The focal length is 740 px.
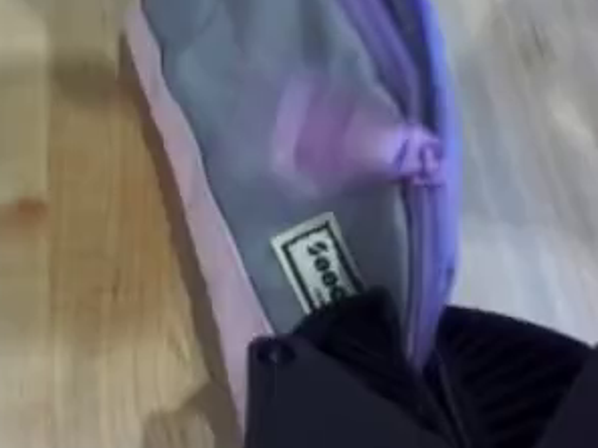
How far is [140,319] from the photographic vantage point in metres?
0.260

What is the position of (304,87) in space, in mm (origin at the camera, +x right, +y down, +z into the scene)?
(1, -37, 205)

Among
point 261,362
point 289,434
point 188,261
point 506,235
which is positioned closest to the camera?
point 289,434

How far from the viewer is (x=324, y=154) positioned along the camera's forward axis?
202mm

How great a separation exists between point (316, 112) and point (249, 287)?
0.054 metres

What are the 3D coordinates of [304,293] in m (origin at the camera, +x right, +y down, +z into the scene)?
(0.001, 0.019, 0.204)

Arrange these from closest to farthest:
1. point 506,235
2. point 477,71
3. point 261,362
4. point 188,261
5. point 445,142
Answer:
1. point 261,362
2. point 445,142
3. point 188,261
4. point 506,235
5. point 477,71

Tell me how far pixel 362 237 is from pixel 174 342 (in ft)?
0.317

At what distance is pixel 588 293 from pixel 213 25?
0.680ft

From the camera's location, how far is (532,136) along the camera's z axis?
14.26 inches

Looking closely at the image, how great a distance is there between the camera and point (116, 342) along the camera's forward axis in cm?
25.4

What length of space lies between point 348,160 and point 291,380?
0.067 meters

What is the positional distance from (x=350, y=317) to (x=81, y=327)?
4.47 inches

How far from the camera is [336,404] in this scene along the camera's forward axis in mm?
148

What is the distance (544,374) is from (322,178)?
0.076 m

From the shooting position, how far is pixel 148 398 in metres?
0.249

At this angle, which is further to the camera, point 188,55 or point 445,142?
point 188,55

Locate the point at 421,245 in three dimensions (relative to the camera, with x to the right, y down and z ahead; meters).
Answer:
(0.030, 0.005, 0.186)

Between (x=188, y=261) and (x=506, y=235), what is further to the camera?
(x=506, y=235)

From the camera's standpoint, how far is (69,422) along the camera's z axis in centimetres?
23.7

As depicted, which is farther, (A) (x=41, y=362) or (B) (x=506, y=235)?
(B) (x=506, y=235)

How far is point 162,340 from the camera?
25.9cm

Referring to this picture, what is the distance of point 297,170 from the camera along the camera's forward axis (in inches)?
8.14
